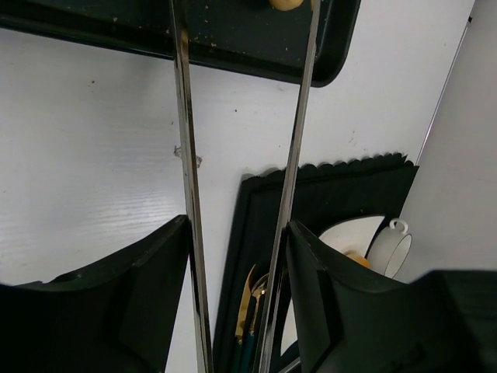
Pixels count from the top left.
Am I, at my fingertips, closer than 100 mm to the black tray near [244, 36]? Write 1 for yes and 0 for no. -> 0
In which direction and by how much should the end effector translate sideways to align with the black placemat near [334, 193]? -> 124 mm right.
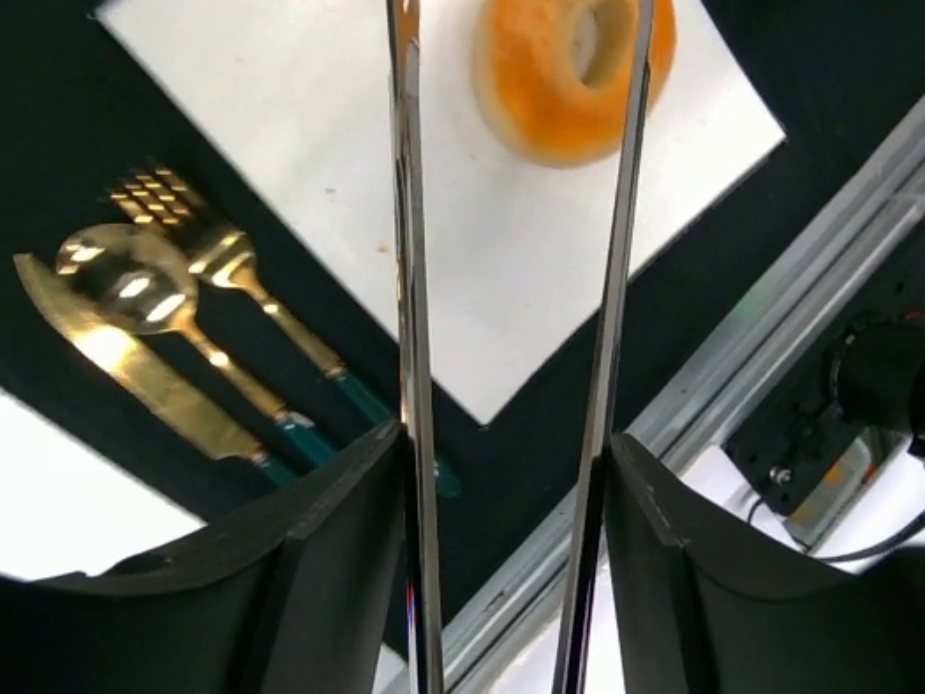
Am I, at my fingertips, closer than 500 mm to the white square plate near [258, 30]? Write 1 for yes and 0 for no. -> 1
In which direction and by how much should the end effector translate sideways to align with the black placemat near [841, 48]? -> 166 mm right.
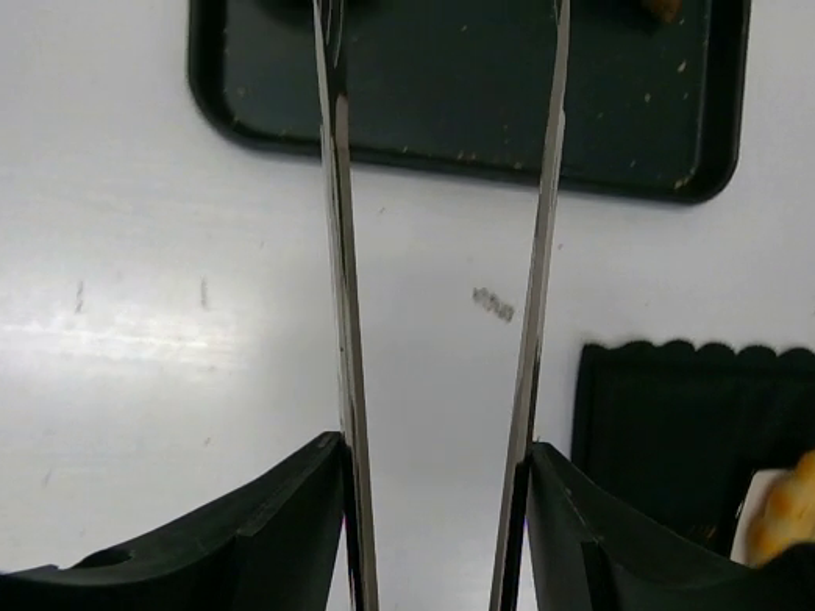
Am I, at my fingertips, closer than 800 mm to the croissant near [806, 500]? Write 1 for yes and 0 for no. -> 1
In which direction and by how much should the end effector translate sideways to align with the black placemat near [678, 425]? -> 159 mm right.
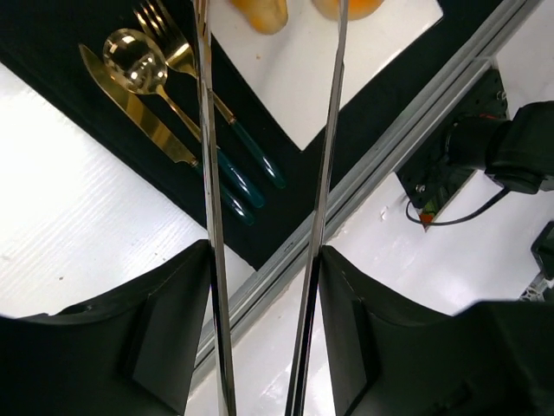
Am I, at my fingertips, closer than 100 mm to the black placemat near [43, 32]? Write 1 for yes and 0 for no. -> 0
